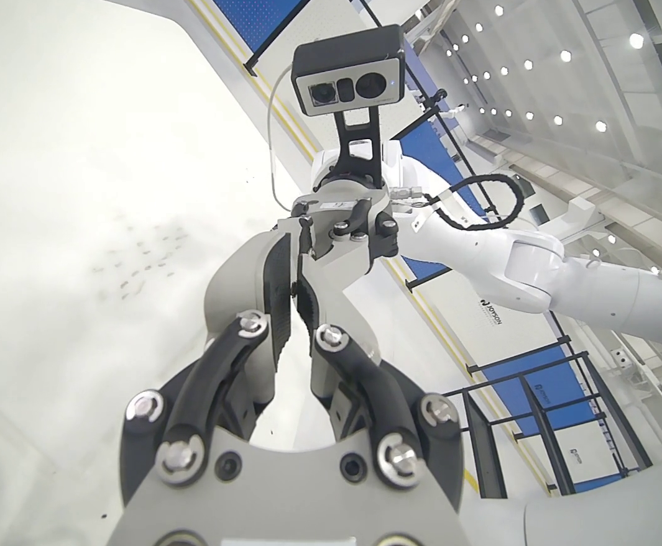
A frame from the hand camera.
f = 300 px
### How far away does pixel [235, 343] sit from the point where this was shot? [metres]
0.08m

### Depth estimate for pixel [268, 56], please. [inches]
101in

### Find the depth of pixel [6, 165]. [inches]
7in

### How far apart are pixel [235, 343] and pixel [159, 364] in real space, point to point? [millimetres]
195mm

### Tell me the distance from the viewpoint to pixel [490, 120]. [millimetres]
6136mm

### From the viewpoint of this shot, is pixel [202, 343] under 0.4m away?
yes

